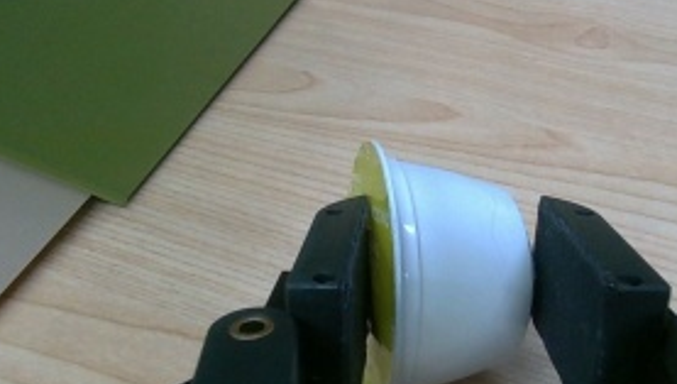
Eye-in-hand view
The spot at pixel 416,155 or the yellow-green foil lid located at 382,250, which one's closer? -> The nearer one is the yellow-green foil lid located at 382,250.
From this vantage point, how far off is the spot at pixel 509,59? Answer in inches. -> I'd say 7 in.
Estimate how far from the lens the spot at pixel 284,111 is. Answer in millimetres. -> 181 mm.
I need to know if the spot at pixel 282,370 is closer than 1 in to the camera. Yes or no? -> no
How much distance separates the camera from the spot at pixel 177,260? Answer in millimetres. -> It's about 146 mm away.
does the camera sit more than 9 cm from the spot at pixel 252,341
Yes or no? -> no
